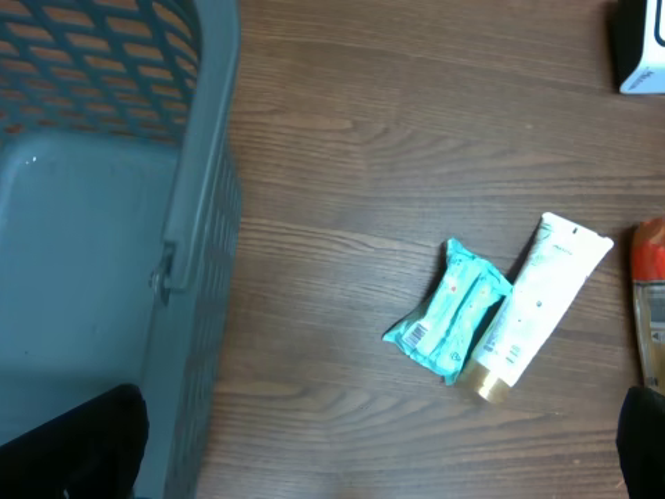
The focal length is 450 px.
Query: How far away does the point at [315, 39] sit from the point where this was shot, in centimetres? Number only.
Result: 50.7
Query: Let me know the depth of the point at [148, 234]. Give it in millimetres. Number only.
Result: 471
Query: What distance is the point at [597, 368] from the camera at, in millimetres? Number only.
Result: 457
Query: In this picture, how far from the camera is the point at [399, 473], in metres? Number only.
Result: 0.444
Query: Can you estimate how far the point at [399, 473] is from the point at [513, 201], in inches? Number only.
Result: 12.2
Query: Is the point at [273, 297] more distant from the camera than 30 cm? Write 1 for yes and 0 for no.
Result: 1
